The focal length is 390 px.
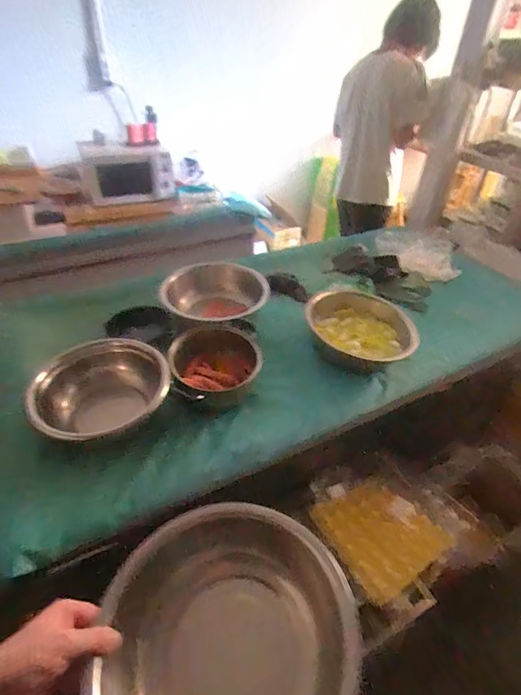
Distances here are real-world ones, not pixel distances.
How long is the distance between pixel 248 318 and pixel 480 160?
4.636ft

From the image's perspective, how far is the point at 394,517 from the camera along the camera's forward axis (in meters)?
1.148

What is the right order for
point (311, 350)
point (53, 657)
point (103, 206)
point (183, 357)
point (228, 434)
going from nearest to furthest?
point (53, 657) < point (228, 434) < point (183, 357) < point (311, 350) < point (103, 206)

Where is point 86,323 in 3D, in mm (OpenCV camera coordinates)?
(-591, -80, 1328)

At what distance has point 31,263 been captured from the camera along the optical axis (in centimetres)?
201.5

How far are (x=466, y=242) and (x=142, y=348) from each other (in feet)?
4.890

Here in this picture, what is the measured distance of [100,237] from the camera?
6.649 ft

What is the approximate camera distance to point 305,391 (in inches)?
43.85

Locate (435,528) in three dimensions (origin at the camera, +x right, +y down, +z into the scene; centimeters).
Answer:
(50.1, 51.7, 110.3)

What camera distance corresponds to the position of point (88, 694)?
36.2 centimetres

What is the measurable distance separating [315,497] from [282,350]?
477 mm

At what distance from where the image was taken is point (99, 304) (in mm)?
1342

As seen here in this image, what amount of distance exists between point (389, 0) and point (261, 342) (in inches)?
66.06

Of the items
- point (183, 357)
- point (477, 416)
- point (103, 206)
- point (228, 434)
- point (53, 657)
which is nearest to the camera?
point (53, 657)

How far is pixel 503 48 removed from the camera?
1.472 metres

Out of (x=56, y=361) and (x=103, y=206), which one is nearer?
(x=56, y=361)

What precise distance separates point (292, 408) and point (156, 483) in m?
0.389

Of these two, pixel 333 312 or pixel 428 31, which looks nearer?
pixel 333 312

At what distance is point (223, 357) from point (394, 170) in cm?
124.6

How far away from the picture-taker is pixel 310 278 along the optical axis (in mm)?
1640

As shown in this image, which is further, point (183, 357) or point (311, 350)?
point (311, 350)

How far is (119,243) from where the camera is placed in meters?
2.084

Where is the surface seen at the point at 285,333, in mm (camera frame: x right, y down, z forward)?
(77, -42, 1196)
